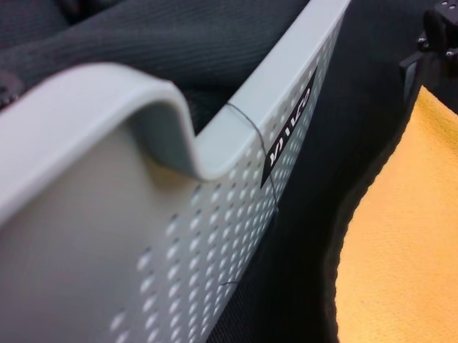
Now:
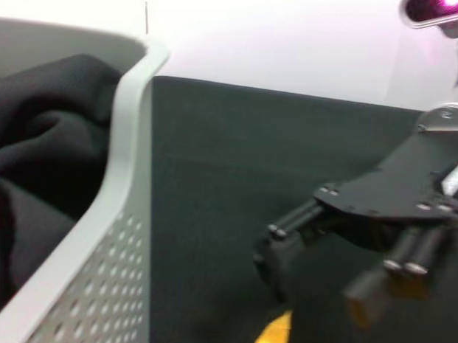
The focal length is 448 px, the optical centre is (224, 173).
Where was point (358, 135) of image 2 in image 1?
out of view
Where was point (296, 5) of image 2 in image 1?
out of view
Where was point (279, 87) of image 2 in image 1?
out of view
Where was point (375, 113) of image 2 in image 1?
out of view
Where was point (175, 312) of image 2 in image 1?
[328, 79]
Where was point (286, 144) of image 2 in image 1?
out of view
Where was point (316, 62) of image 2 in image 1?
out of view
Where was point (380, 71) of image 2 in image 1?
out of view
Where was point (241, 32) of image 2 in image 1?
out of view
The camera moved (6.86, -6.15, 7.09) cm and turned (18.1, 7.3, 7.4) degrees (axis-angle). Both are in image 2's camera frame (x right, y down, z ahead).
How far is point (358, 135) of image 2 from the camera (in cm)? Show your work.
Same point in image 1: out of view, so can't triangulate
Depth ≈ 57.5 cm
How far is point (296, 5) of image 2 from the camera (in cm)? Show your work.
Same point in image 1: out of view, so can't triangulate
Depth ≈ 61.5 cm
